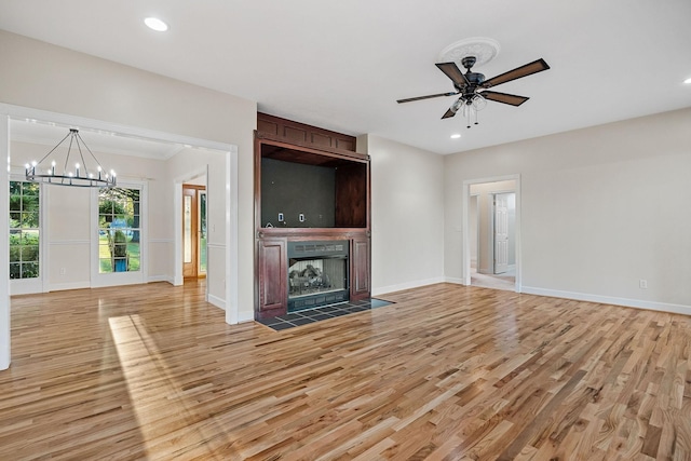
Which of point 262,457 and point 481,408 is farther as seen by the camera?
point 481,408

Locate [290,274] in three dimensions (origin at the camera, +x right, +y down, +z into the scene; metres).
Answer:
(-0.80, 0.65, 4.85)

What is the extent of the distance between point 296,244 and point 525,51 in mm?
3478

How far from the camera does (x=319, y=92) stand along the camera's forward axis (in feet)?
13.2

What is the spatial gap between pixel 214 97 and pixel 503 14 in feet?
10.2

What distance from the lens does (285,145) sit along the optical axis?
4.59 metres

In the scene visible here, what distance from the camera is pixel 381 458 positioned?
1.70 m

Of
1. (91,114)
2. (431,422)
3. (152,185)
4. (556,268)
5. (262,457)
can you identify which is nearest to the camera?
(262,457)

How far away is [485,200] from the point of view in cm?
881

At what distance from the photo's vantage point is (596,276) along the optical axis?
5.29 meters

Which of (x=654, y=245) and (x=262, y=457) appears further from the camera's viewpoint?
(x=654, y=245)

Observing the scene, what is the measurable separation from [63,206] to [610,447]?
27.4 ft

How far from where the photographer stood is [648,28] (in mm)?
2707

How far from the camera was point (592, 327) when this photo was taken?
3938 mm

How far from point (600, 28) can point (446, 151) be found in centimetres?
430

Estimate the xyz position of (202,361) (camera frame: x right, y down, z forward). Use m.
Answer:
(-1.28, 1.17, 2.96)

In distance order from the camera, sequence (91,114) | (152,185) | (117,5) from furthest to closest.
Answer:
1. (152,185)
2. (91,114)
3. (117,5)

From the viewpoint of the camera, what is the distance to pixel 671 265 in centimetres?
466

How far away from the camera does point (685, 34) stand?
2777 mm

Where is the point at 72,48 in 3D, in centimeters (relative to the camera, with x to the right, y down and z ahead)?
(-250, -167, 303)

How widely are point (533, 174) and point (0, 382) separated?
23.9 feet

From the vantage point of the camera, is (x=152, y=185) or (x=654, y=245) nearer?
(x=654, y=245)

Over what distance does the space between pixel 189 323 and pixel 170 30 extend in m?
3.19
